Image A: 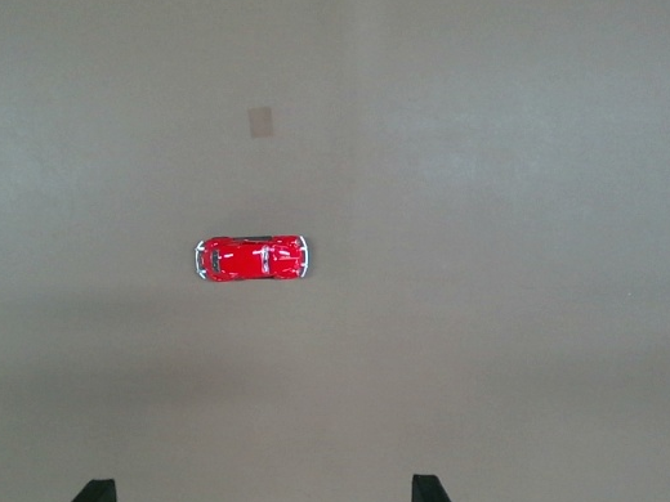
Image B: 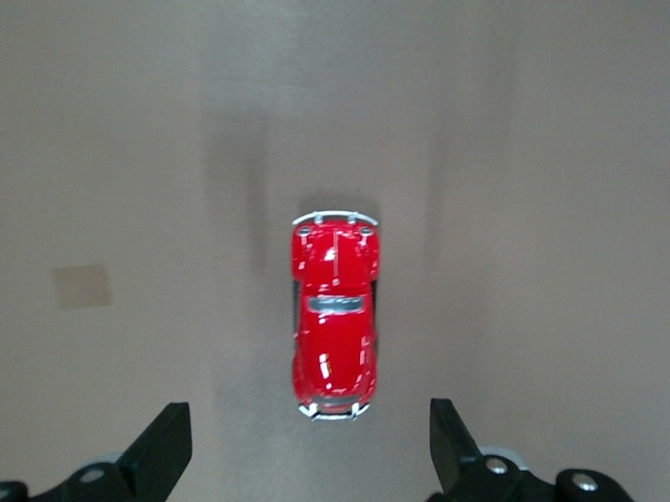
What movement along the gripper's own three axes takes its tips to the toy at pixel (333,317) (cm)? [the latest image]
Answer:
right 0.8 centimeters / up 3.0 centimeters / forward 3.3 centimeters
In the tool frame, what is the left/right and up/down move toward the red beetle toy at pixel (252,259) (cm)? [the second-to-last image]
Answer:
left 3.7 centimeters / up 7.1 centimeters
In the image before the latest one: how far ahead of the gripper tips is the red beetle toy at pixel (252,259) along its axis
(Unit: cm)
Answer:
35.1 centimeters
